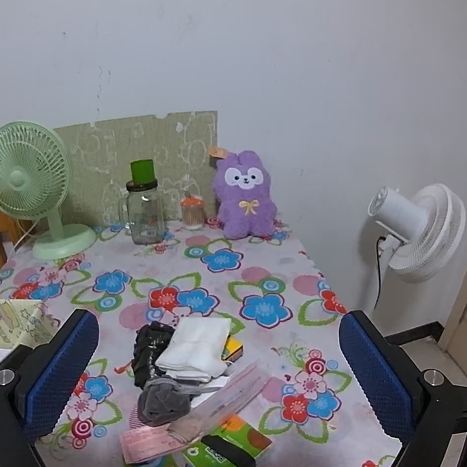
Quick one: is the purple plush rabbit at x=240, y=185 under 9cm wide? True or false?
false
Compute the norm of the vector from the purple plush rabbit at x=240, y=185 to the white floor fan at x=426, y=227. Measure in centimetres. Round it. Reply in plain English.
The Euclidean distance from the purple plush rabbit at x=240, y=185 to the white floor fan at x=426, y=227 measures 50cm.
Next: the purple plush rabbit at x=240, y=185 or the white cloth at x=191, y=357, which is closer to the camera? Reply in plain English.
Looking at the purple plush rabbit at x=240, y=185 and the white cloth at x=191, y=357, the camera sits closer to the white cloth.
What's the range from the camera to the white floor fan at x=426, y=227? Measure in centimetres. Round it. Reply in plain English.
The estimated depth of the white floor fan at x=426, y=227 from the camera is 65cm.
